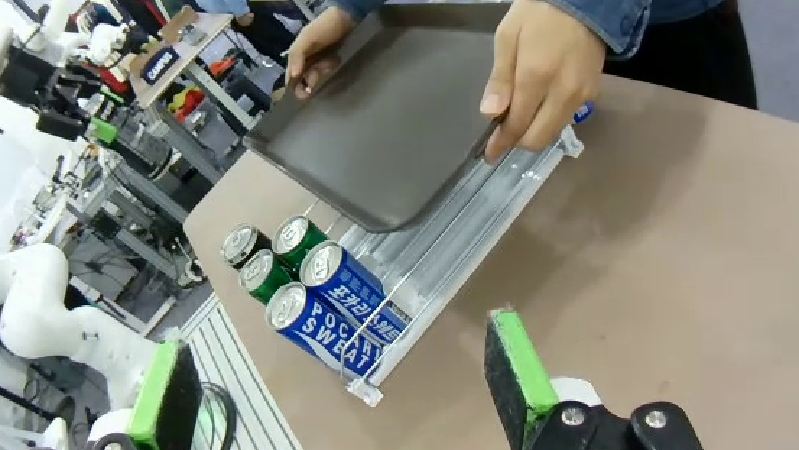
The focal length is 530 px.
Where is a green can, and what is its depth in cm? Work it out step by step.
Pixel: (298, 233)
Edge pixels: (280, 259), (312, 223)
Apparent size = √((312 − 280)² + (259 − 223)²) = 48 px
Physical size ≈ 5.1 cm
Distance = focal length × physical size ÷ apparent size = 530 × 5.1 ÷ 48 = 56.3 cm
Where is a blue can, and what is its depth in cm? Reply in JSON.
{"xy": [298, 316], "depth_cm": 47.9}
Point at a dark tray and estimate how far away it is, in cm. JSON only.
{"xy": [382, 142], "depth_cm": 54.9}
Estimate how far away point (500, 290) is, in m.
0.540
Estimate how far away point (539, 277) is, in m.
0.522
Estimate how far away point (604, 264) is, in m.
0.485
